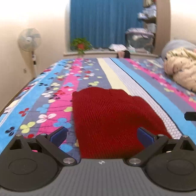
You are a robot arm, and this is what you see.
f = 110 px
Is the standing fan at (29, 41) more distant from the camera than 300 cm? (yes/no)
No
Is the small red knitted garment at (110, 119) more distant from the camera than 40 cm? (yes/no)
No
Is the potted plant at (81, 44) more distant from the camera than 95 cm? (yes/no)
Yes
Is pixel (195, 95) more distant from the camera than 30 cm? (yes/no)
Yes
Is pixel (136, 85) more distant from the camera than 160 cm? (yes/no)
No
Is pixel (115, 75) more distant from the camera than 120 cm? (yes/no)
No
